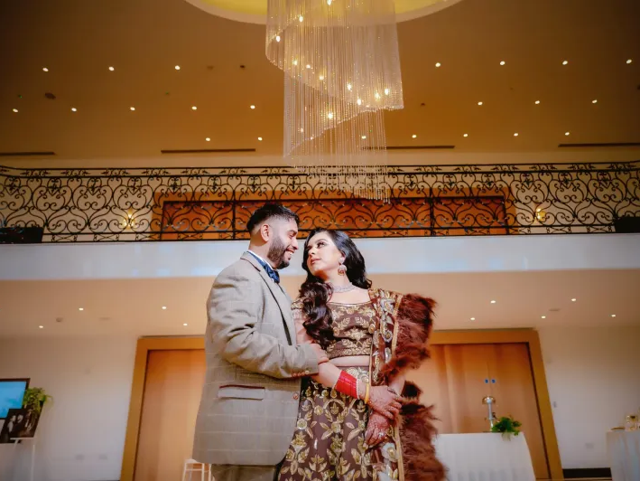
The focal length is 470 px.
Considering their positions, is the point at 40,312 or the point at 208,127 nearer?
the point at 40,312

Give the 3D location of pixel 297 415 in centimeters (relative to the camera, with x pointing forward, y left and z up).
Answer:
(174, 8, -65)

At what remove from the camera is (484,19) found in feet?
23.7

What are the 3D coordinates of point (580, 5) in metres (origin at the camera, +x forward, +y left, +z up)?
(7.01, -3.95, 3.55)

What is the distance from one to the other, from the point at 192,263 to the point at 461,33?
18.4 feet

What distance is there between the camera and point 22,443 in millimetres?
7748

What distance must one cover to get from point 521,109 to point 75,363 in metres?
10.7

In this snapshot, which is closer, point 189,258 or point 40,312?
point 189,258

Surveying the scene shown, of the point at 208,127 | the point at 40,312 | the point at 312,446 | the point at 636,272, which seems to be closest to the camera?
the point at 312,446

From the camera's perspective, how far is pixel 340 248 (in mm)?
2249

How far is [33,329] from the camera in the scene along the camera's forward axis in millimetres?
9610

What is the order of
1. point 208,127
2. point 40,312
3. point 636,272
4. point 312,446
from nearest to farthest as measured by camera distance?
point 312,446 → point 636,272 → point 40,312 → point 208,127

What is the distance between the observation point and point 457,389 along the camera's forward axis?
9887 millimetres

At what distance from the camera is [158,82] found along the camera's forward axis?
337 inches

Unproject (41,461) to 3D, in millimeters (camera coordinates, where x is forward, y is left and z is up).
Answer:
(9277, 5495, -4351)

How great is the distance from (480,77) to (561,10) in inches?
67.2

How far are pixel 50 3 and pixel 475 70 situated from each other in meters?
6.92

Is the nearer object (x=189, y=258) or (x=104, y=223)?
(x=189, y=258)

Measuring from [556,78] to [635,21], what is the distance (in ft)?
4.83

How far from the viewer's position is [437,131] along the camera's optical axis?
405 inches

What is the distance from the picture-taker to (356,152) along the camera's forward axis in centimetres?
541

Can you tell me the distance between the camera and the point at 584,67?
8.25m

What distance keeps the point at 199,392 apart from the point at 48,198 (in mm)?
5357
